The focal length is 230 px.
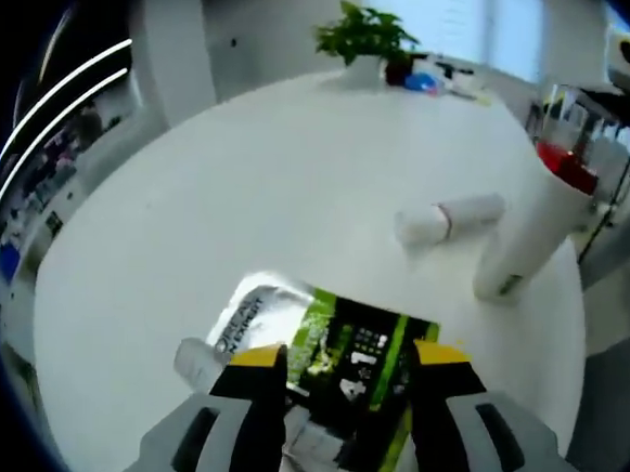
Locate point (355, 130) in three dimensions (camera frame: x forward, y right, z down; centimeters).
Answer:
(38.1, 6.8, -19.1)

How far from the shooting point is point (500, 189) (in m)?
0.234

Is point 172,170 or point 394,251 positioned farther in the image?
point 172,170

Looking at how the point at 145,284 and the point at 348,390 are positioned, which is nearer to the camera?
the point at 348,390

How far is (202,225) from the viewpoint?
0.251 meters

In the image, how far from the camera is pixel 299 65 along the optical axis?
2.005 metres

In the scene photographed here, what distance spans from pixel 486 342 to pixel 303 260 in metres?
0.165

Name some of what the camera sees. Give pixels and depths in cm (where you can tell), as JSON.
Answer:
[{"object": "white tube", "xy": [448, 217], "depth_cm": 17.3}, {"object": "white table", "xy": [242, 186], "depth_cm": 29.4}, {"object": "white bottle", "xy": [535, 227], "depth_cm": 8.3}, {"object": "potted plant", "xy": [363, 38]}, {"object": "small pale tube", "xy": [196, 359], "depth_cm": 11.4}]

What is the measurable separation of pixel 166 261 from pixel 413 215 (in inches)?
10.16

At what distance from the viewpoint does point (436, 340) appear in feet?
0.432

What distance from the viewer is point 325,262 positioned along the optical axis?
0.193 metres

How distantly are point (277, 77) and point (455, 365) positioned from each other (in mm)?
2914

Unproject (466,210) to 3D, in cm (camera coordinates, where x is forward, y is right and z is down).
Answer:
(17.4, 13.5, -2.5)

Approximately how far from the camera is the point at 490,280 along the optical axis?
5.10 inches

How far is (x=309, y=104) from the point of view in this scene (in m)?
0.549

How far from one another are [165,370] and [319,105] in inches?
24.05

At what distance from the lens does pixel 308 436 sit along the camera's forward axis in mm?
87

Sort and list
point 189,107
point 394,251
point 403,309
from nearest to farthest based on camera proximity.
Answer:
point 403,309 → point 394,251 → point 189,107
